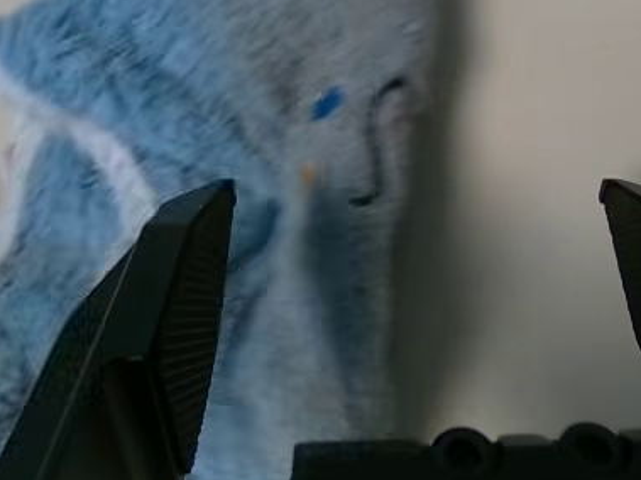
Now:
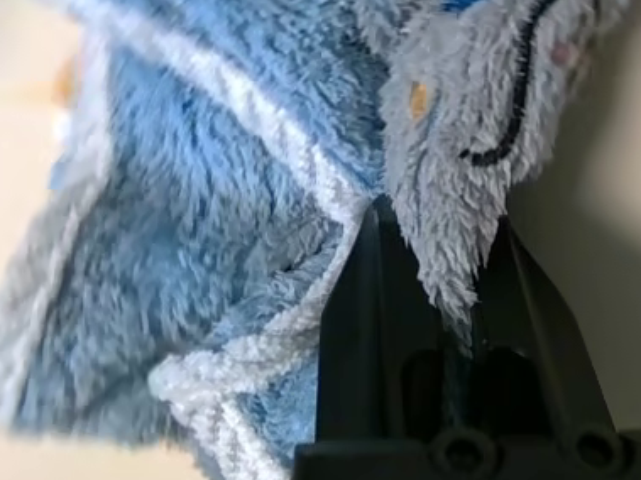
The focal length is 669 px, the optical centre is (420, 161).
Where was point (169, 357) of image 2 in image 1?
out of view
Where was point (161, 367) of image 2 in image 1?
out of view
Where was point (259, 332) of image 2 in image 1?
out of view
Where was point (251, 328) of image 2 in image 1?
out of view
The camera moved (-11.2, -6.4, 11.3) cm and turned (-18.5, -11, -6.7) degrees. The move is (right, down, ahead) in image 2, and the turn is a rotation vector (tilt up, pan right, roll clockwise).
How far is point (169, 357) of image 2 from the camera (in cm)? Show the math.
Match in image 1: out of view, so can't triangulate
Depth by eye ≈ 12.7 cm
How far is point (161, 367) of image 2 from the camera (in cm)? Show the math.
Match in image 1: out of view, so can't triangulate
Depth by eye ≈ 12.7 cm
